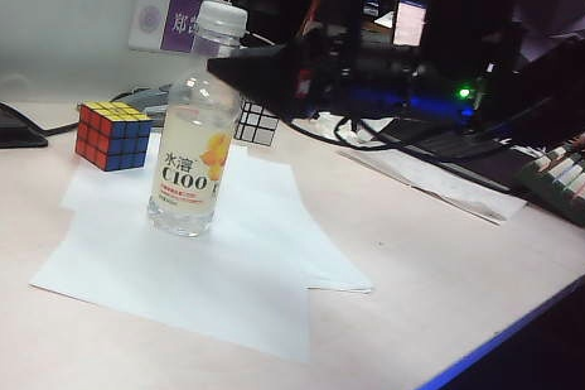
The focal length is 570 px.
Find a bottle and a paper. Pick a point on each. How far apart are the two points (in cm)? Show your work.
Bottle: pixel (203, 110), depth ≈ 47.7 cm
Paper: pixel (233, 284), depth ≈ 47.7 cm
Offset in the image plane ≈ 14.8 cm
Depth offset = 47.7 - 47.7 = 0.0 cm
Straight-line distance = √(offset in the image plane² + depth offset²) = √(14.8² + 0.0²) = 14.8 cm
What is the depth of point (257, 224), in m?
0.60
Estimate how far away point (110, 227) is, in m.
0.51
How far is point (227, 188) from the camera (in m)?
0.66
